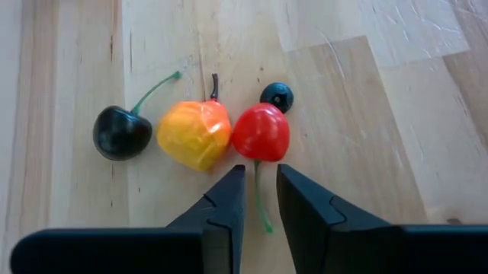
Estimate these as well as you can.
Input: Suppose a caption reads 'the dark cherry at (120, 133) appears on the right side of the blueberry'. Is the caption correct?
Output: no
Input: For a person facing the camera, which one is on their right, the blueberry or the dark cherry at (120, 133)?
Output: the dark cherry
